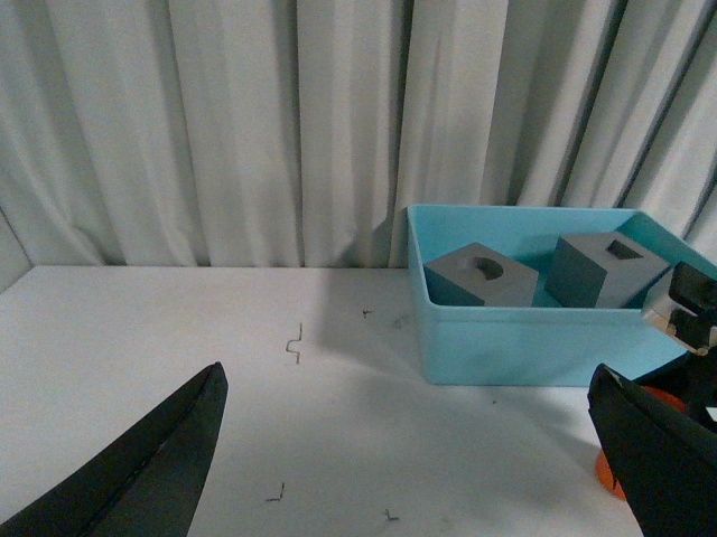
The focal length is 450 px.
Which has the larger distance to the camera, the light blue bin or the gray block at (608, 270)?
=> gray block
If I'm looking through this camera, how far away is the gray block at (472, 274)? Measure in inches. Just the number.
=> 18.9
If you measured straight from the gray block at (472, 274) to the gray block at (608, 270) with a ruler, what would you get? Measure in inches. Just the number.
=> 6.1
